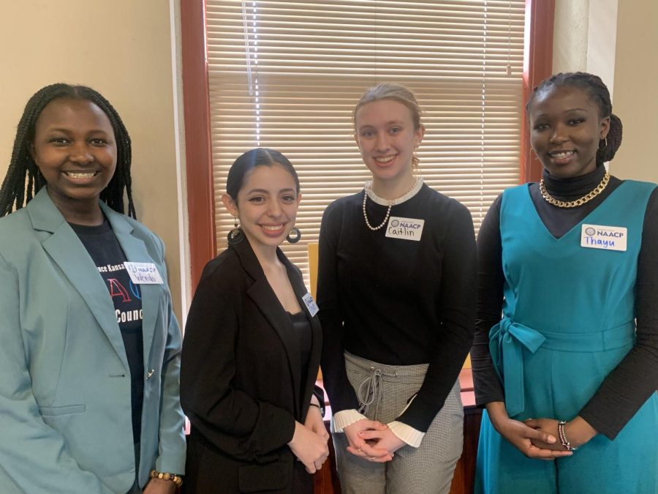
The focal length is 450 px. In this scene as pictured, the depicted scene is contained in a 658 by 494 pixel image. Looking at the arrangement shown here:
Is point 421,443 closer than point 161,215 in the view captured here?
Yes

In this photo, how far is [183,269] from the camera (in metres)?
1.78

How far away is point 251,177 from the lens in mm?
1172

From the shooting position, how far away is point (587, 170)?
1.30 metres

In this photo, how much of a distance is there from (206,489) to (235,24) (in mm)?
1654

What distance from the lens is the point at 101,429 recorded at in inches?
41.9

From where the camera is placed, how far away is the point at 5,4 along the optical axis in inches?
54.4

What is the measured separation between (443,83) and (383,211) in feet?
3.27

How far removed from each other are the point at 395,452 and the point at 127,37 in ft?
5.11

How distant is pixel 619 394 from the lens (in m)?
1.21

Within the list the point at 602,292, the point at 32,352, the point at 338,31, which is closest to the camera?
the point at 32,352

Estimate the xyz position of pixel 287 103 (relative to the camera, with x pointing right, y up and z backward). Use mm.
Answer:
(-173, 601, -1883)

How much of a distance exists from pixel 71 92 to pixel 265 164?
0.53 metres

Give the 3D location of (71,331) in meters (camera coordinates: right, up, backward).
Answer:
(-0.60, -0.20, -1.04)

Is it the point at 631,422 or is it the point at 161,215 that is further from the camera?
the point at 161,215

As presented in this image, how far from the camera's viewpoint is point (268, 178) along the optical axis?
46.0 inches

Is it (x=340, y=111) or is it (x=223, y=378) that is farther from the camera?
(x=340, y=111)

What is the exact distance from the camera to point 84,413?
1045mm

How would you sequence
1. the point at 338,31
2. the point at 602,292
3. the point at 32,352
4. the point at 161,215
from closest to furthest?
the point at 32,352, the point at 602,292, the point at 161,215, the point at 338,31

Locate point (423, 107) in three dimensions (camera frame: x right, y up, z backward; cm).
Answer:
(42, 62, -201)

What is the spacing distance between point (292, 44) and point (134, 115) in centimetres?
72

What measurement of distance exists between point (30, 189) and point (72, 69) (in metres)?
0.49

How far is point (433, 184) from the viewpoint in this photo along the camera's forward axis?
80.8 inches
